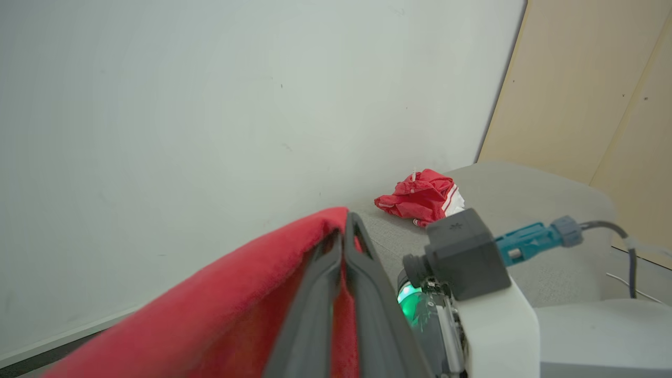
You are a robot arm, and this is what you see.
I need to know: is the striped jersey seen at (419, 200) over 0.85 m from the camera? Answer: No.
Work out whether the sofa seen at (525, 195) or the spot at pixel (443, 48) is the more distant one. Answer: spot at pixel (443, 48)
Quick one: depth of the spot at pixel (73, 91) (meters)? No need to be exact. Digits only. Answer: 0.41
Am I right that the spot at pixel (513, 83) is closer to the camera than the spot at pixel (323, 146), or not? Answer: No.
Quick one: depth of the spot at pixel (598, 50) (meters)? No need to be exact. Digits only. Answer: 1.03
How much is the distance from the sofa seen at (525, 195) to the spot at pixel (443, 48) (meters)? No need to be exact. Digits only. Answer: 0.67
